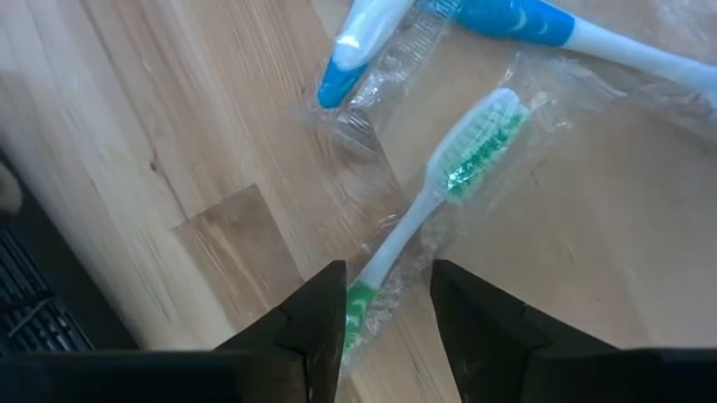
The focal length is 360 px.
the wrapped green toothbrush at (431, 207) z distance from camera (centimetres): 10.9
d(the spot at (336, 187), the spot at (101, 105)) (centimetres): 9.7
